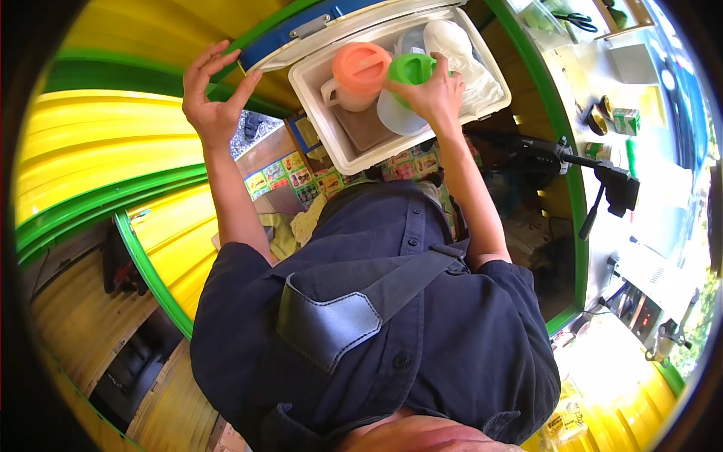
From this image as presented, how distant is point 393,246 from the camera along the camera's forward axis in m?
0.280

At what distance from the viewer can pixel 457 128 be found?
0.330 m

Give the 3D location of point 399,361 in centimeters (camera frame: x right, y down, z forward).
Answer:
(2.1, 10.8, 15.0)

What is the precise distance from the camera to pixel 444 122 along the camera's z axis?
32.0 centimetres

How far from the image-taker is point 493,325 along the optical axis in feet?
0.597

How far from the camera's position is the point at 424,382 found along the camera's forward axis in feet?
0.447

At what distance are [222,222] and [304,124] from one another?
0.365 m

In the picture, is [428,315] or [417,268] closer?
[428,315]

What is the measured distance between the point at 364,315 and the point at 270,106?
0.939m

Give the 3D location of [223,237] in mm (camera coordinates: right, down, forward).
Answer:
(-254, 33, 341)

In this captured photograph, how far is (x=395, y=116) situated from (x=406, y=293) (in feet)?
1.257

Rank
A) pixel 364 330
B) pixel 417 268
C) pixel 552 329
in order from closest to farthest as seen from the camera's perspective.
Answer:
pixel 364 330, pixel 417 268, pixel 552 329

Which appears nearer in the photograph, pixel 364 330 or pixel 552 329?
pixel 364 330

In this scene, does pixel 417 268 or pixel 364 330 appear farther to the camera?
pixel 417 268

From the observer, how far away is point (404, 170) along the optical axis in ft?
4.302

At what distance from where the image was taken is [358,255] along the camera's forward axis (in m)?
0.247

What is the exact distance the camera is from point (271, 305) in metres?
0.191

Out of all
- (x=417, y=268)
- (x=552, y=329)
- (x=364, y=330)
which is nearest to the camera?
(x=364, y=330)

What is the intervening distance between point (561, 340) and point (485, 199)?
33.80 inches

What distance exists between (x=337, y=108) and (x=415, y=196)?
45.1 cm

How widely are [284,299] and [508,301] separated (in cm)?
22.5

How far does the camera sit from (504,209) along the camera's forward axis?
4.238 ft

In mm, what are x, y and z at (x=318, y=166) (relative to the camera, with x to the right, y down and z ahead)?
(-203, -200, 867)
